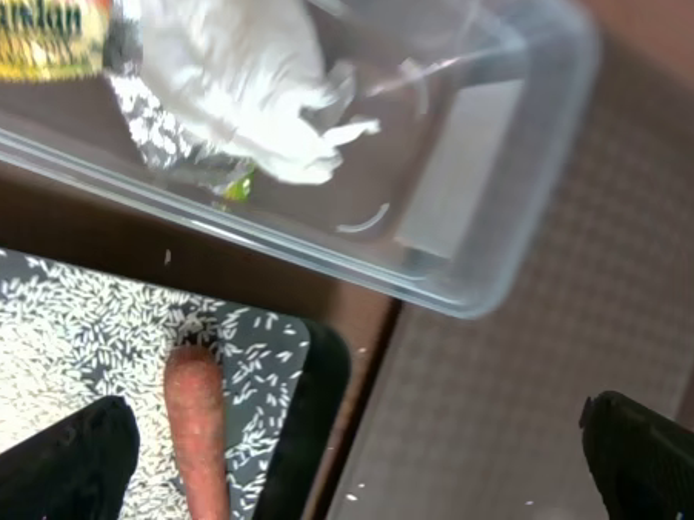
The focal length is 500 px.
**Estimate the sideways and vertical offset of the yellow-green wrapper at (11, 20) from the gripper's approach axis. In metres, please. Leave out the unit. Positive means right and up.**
-0.136, 0.066

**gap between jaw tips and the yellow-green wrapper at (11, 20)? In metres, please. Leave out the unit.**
0.209

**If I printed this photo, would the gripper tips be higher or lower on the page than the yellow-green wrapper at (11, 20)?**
lower

